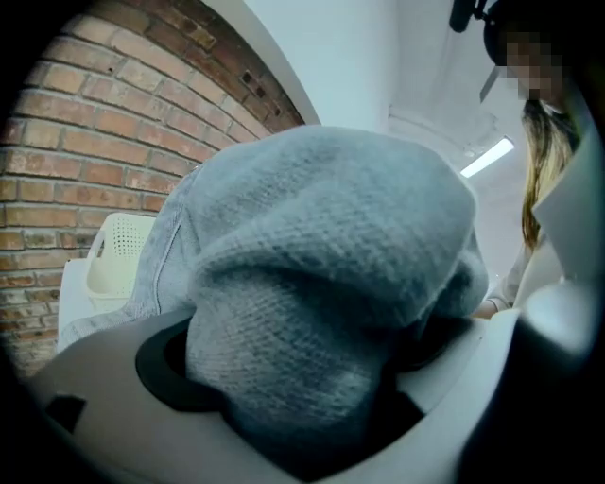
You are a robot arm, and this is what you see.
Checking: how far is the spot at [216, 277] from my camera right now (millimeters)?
65 mm
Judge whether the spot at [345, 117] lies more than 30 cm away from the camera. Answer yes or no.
Yes
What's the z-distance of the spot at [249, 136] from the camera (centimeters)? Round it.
44 cm
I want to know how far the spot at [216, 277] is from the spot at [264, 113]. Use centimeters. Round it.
61 cm
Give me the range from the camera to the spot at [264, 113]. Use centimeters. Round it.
42 cm
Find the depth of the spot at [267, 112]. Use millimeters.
430 mm
